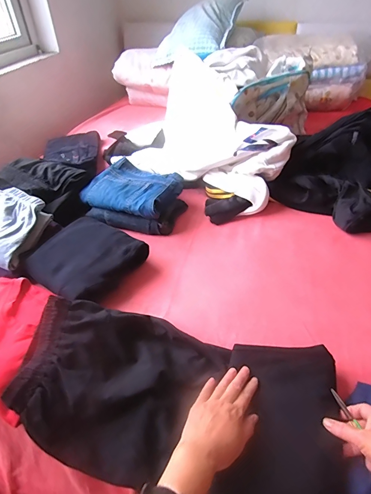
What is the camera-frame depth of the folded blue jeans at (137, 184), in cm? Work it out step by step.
Opposite edges: (94, 177), (179, 195)
Real size parallel to the image plane ~ 24.0 cm
Apparent size = sqrt((179 - 94)**2 + (195 - 177)**2) = 87 px
Focal length ~ 320 px
Depth = focal length * real size / apparent size = 320 * 24.0 / 87 = 88.3 cm
